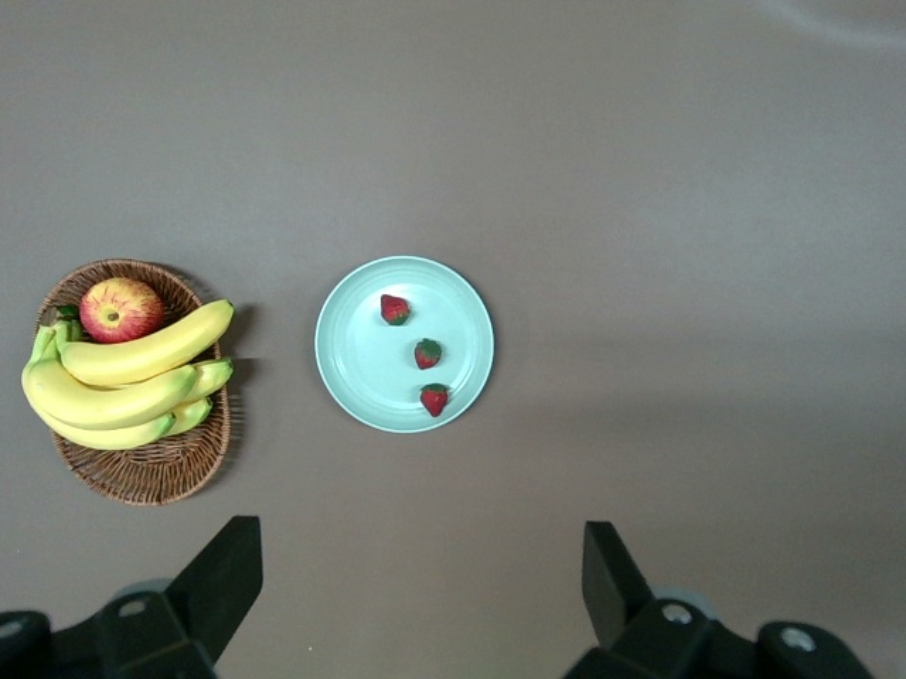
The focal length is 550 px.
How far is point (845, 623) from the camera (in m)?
0.681
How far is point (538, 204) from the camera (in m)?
0.616
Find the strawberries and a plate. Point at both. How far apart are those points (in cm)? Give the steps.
Strawberries: pixel (395, 309), depth ≈ 59.8 cm
Plate: pixel (357, 361), depth ≈ 63.3 cm
Offset in the image plane ≈ 7.5 cm
Depth offset = 63.3 - 59.8 = 3.5 cm
Total distance = sqrt(offset in the image plane^2 + depth offset^2) = sqrt(7.5^2 + 3.5^2) = 8.3 cm
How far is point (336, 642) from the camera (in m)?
0.682
